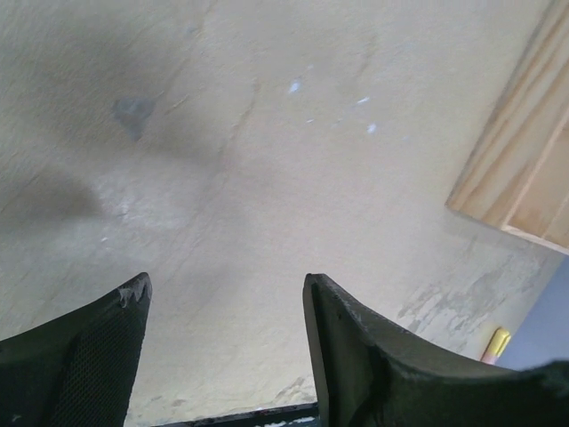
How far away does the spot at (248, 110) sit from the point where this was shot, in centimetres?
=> 18.7 cm
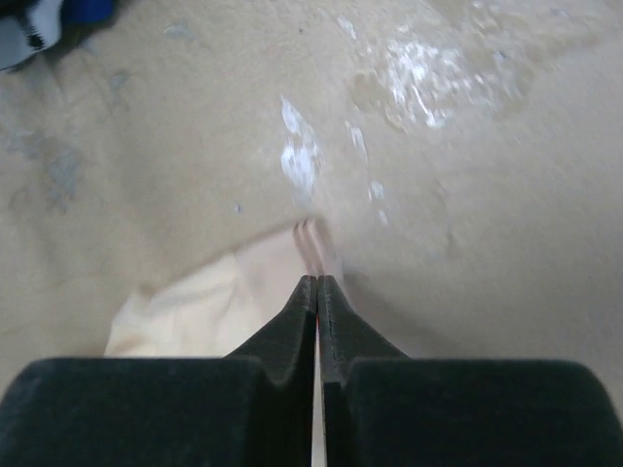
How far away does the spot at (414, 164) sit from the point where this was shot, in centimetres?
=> 14.3 cm
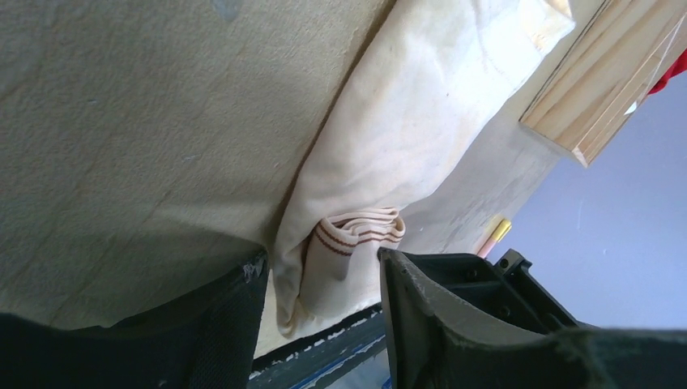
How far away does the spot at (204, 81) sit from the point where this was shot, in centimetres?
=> 8.3 cm
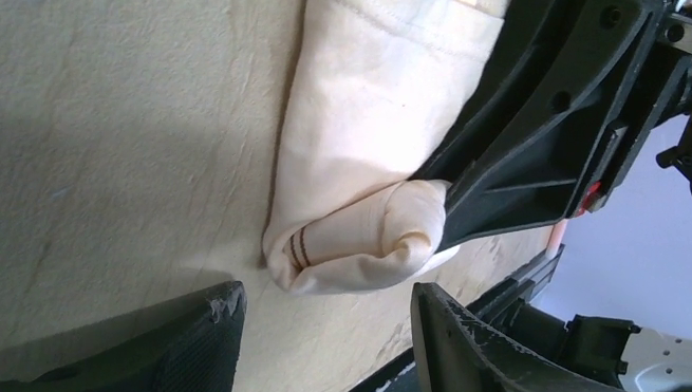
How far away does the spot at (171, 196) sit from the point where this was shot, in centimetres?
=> 11.8 cm
